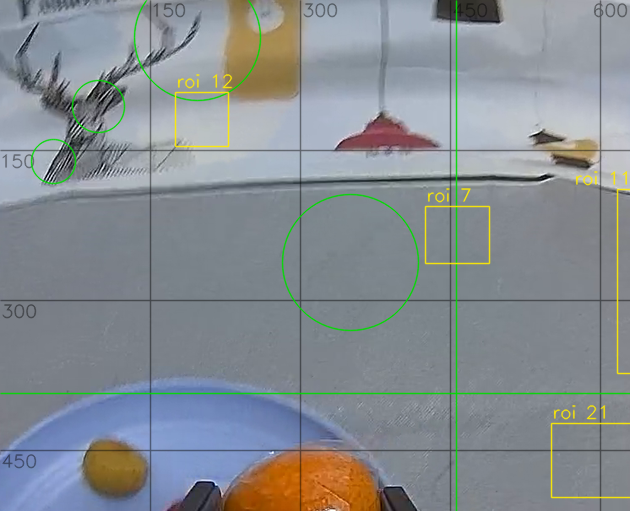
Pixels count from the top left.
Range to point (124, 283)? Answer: 382 millimeters
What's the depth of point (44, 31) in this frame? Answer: 520 millimeters
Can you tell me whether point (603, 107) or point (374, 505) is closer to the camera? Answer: point (374, 505)
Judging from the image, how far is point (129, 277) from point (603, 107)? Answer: 431 millimeters
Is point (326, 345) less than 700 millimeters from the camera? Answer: yes
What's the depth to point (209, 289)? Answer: 375 millimeters
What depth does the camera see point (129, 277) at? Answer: 386 millimeters
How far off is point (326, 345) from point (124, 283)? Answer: 136 millimeters
